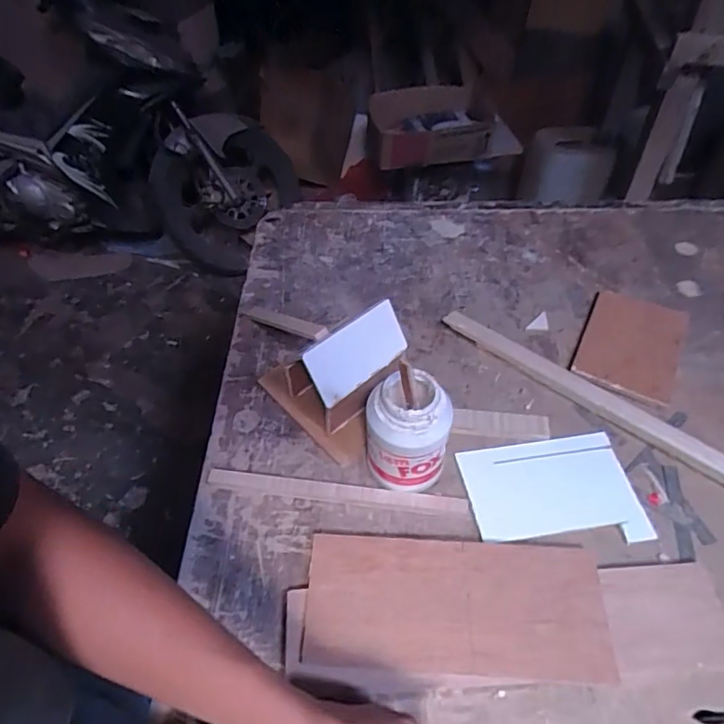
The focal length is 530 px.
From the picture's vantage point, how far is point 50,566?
0.33 m

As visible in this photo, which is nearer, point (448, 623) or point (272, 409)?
point (448, 623)

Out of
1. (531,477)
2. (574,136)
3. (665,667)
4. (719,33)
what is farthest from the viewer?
(574,136)

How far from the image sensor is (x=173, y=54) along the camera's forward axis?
2022 millimetres

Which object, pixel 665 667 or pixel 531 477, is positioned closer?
pixel 665 667

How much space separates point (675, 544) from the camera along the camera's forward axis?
2.082 feet

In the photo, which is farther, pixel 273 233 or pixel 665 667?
pixel 273 233

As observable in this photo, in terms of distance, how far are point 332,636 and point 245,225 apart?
193.8cm

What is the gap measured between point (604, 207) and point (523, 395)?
515mm

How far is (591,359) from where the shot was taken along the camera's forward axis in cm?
78.5

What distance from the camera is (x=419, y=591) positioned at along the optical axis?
581 millimetres

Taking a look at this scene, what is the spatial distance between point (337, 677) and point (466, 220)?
802mm

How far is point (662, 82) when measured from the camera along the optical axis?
1.40m

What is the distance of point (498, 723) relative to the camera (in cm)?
52.9

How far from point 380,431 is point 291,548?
0.619 ft

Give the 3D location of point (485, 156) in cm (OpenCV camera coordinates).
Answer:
(45.9, -76.5, 198.9)

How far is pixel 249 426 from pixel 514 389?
1.256 ft

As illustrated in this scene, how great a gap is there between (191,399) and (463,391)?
1.16 m

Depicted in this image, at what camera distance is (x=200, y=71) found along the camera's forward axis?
2.14m

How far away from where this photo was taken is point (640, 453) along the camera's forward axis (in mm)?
702

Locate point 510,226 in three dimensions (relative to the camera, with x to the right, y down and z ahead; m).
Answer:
(0.279, -0.256, 1.009)

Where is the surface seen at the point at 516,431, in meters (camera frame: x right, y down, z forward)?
(0.207, 0.093, 0.721)

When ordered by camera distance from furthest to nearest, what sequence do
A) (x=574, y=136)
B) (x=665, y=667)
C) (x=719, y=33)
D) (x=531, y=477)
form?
(x=574, y=136), (x=719, y=33), (x=531, y=477), (x=665, y=667)
